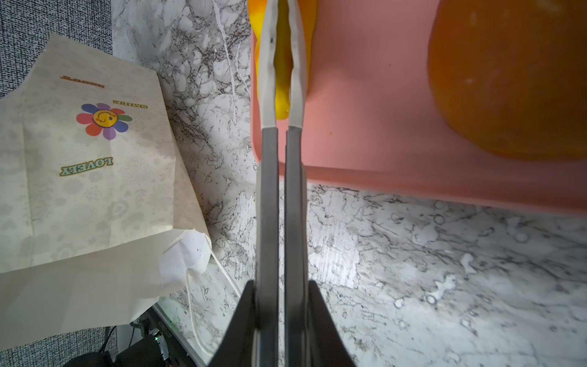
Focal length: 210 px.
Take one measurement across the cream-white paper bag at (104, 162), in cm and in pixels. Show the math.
Real size ≈ 29.7 cm
Opposite edges: (104, 53), (104, 325)
Size in the image = 325 − 53 = 272 px
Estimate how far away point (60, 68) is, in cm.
21.0
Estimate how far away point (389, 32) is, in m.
0.126
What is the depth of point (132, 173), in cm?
19.2
